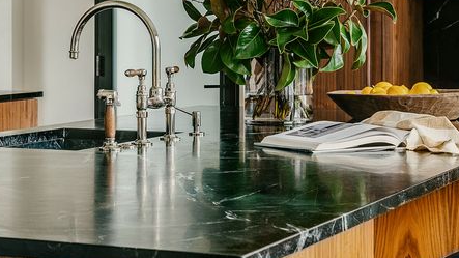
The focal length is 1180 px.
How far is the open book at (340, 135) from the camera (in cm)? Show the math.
Opposite edges: (261, 140), (406, 133)
Actual size ≈ 36.5 cm
Apparent size = sqrt((406 - 261)^2 + (140 - 133)^2) = 145 px
Depth = focal length * actual size / apparent size = 1180 * 36.5 / 145 = 297.0 cm
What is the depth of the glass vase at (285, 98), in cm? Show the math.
Opposite edges: (275, 53), (275, 125)
Actual size ≈ 22.8 cm
Apparent size = 125 - 53 = 72 px
Depth = focal length * actual size / apparent size = 1180 * 22.8 / 72 = 373.7 cm
